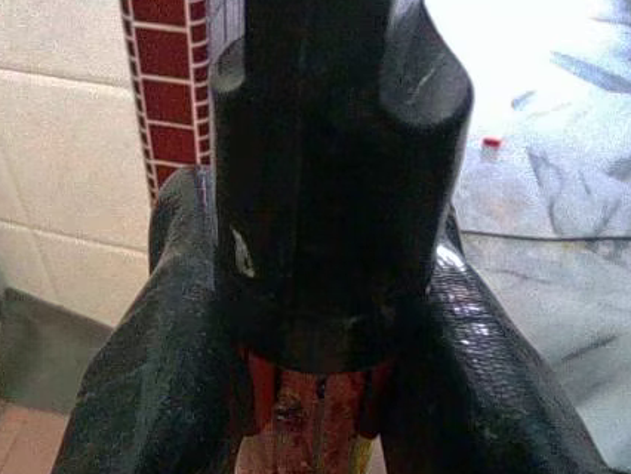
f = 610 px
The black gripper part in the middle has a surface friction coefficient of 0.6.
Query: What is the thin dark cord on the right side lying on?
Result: The cord is lying across a pale, grey-streaked surface.
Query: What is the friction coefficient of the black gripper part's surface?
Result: 0.6
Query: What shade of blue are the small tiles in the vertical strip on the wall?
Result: They're dark red, not blue.
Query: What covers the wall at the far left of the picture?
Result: Large cream-coloured tiles cover the wall there.
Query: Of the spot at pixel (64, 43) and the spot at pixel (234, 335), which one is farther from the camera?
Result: spot at pixel (64, 43)
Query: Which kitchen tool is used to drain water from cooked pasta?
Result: A colander
